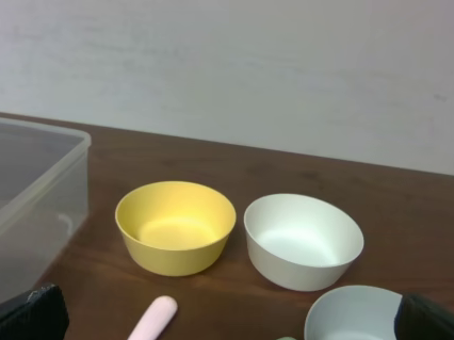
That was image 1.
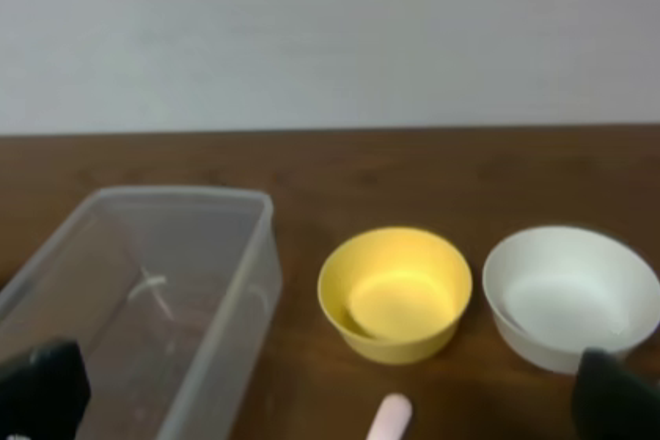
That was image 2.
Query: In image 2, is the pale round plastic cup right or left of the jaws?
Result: Right
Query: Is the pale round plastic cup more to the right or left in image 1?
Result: Right
